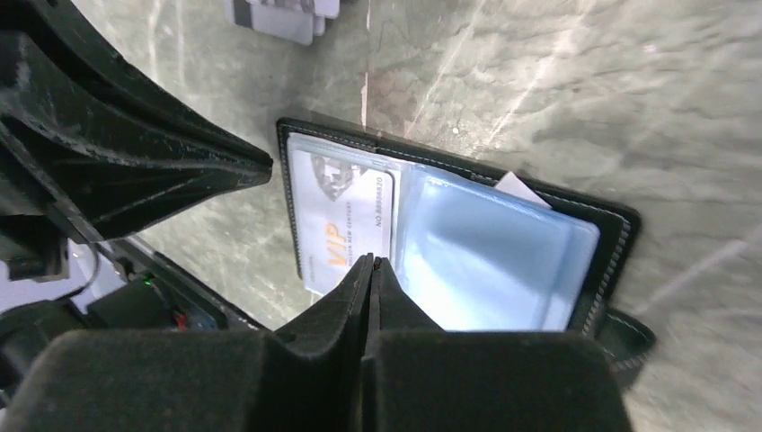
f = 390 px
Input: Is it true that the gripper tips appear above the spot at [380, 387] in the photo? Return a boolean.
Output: True
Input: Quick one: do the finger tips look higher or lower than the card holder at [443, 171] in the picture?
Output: Lower
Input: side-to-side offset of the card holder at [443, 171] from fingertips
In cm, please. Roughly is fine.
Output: Right by 3 centimetres
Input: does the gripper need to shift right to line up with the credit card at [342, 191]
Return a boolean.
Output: False
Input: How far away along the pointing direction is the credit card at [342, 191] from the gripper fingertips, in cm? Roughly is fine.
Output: 4 centimetres
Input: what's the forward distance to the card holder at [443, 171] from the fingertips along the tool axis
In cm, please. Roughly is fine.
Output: 3 centimetres
